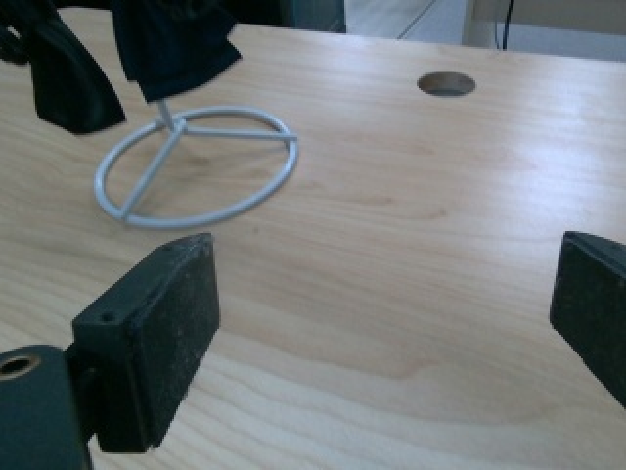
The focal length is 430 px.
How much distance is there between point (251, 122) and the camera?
1.103 feet

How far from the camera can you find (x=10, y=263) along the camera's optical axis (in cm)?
25.3

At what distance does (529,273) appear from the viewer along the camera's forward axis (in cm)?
20.5

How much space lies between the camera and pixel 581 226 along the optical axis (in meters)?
0.223

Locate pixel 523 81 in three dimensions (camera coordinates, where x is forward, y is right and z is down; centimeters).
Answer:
(34.6, 17.9, -13.1)

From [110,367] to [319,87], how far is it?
0.337m

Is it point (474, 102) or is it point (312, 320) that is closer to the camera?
point (312, 320)

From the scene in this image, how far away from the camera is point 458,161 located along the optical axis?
27.4 cm

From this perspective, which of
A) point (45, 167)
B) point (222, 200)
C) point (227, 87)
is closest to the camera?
point (222, 200)

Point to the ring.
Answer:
[178,224]

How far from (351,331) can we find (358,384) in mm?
26

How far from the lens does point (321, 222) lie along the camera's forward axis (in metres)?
0.248

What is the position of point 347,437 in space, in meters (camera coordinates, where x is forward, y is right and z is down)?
(0.163, 0.013, 0.078)

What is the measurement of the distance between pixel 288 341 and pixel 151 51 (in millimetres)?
145

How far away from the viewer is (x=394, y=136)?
30.3cm

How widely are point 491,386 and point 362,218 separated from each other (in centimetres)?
11.5

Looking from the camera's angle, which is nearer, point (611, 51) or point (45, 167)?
point (45, 167)

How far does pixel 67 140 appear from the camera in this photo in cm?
34.6
